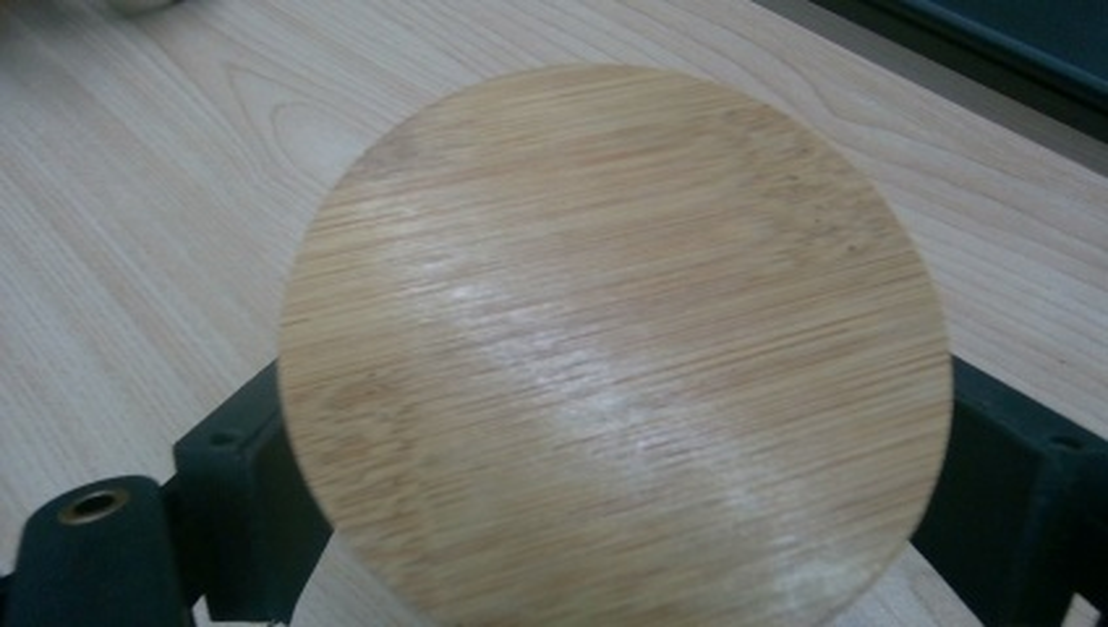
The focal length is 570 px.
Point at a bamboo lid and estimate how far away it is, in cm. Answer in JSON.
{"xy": [615, 353], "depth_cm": 5.6}
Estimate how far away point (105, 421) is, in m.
0.14
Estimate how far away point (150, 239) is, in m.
0.17
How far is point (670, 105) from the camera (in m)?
0.07
